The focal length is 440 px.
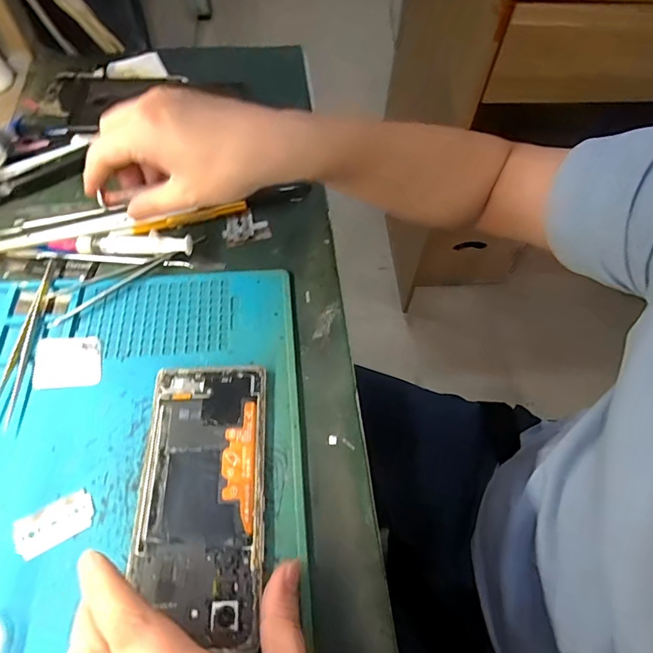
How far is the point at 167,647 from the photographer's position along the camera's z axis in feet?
0.591

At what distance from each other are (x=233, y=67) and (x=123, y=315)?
1.222 feet

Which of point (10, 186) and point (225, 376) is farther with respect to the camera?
point (10, 186)

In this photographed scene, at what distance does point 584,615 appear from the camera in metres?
0.292

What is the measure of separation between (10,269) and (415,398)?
1.515 feet

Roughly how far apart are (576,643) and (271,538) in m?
0.222

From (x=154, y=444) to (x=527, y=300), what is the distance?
121.9 cm

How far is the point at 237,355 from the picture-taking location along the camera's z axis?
315mm

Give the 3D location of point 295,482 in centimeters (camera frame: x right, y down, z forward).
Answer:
(-1.9, 9.6, 27.2)

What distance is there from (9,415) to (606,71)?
85.2 centimetres

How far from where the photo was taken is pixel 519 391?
3.661ft

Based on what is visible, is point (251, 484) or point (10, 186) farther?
point (10, 186)

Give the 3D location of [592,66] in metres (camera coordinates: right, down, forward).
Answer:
(0.393, -0.385, 0.651)

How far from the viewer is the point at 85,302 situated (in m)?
0.329

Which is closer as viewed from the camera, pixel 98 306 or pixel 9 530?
pixel 9 530

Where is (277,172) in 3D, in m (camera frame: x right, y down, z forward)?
(-0.032, -0.101, 0.289)

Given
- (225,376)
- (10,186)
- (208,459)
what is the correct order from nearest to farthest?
(208,459)
(225,376)
(10,186)

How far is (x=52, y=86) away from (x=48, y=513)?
17.43 inches

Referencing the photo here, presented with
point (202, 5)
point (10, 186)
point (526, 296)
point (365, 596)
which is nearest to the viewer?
point (365, 596)

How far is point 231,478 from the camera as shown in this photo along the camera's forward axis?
0.265 metres

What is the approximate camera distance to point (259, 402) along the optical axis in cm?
29.2

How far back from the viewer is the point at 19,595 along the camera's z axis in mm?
237

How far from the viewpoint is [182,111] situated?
0.894 feet
